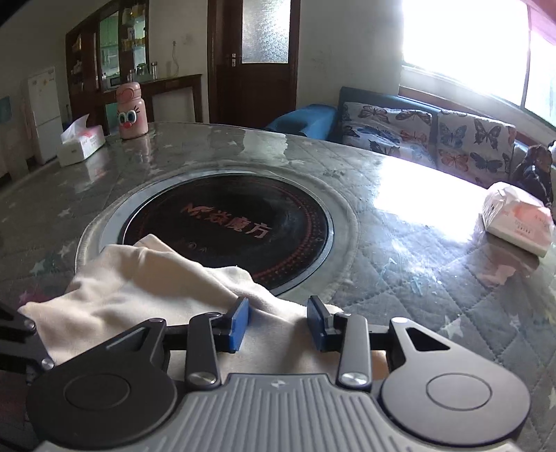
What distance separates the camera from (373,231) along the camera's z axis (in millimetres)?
265

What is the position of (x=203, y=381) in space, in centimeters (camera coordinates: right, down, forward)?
(-1.8, 3.4, 5.4)

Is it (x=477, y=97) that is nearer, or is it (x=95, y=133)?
(x=95, y=133)

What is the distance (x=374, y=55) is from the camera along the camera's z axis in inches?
55.44

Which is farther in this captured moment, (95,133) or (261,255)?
(95,133)

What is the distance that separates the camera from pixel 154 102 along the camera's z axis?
6.741ft

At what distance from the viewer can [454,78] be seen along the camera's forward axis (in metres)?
1.59

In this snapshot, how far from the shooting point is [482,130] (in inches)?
45.79

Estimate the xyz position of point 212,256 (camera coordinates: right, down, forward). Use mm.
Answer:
(-60, 15, 234)

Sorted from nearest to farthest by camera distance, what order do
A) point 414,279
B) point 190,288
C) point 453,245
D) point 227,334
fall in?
point 227,334
point 190,288
point 414,279
point 453,245

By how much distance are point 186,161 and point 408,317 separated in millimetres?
403

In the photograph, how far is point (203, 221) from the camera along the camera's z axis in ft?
0.92

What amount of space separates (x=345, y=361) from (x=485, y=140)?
6.120ft

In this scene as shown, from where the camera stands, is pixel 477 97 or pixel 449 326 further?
pixel 477 97

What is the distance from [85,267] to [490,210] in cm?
48.5

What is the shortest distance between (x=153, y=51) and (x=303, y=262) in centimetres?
293.0

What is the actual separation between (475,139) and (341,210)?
1634 mm

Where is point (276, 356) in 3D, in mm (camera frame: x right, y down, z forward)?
(-1, 63, 132)

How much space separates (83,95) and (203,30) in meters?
2.65

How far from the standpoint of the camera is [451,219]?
0.29 m

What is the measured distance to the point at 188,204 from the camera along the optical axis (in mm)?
306

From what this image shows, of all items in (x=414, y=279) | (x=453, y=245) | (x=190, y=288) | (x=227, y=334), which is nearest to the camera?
(x=227, y=334)

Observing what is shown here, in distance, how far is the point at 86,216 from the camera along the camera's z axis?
279 mm
